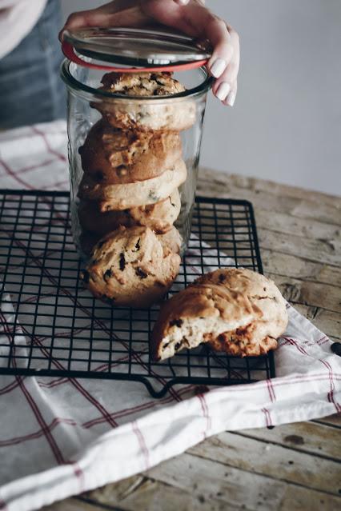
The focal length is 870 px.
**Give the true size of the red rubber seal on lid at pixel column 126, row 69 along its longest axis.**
9.9 cm

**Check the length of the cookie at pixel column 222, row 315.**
9.1 cm

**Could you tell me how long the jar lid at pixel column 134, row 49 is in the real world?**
10.4 cm

